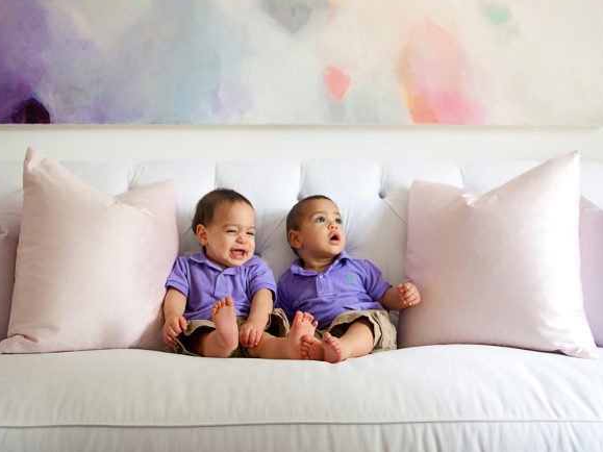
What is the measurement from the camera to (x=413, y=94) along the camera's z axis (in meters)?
2.23

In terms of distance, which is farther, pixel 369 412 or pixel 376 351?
pixel 376 351

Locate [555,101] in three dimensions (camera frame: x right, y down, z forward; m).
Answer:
(0.90, -0.44, 2.26)

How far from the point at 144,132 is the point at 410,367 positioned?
1355mm

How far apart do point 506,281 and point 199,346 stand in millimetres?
774

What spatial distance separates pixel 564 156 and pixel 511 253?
1.07ft

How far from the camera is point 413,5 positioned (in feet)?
7.29

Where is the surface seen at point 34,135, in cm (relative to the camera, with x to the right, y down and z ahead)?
(-93, -31, 219)

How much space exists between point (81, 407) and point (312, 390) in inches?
16.6

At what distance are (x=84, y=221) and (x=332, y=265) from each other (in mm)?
683

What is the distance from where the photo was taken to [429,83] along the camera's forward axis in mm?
2230

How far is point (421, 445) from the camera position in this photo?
112 cm

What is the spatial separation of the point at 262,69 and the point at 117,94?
506 mm

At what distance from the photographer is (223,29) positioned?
218 centimetres

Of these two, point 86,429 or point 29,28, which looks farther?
point 29,28

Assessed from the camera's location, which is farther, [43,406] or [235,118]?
[235,118]

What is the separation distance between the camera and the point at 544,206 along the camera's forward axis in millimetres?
1605

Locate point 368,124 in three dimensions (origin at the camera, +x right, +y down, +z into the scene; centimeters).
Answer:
(23, -35, 222)

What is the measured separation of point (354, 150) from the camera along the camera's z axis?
2.26 m

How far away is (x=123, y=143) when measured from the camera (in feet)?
7.25

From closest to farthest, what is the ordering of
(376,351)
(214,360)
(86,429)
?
1. (86,429)
2. (214,360)
3. (376,351)

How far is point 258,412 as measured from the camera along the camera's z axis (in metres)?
1.14

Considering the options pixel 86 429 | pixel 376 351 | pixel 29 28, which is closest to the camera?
pixel 86 429
